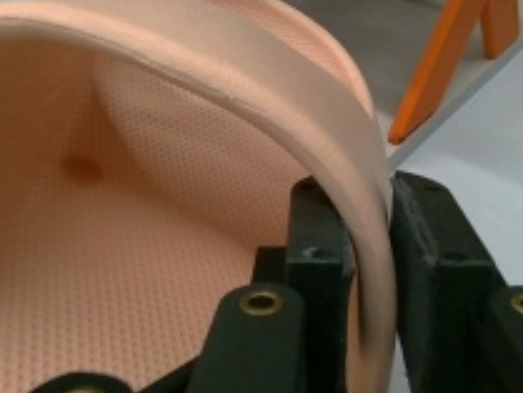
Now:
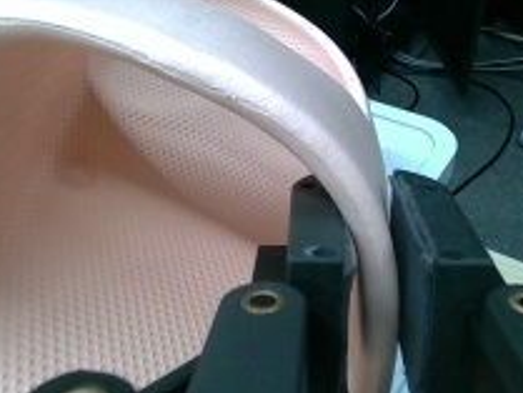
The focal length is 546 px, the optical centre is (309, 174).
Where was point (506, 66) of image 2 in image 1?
out of view
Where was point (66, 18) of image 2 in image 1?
moved
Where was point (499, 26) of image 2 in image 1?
out of view
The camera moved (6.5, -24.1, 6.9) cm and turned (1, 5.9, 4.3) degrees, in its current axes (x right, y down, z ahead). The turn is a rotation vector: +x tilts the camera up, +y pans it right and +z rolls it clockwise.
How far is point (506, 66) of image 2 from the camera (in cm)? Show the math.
Match in image 1: out of view, so can't triangulate
Depth ≈ 198.3 cm
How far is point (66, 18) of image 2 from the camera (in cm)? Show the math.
Match in image 1: it moved, so can't triangulate
Depth ≈ 8.2 cm
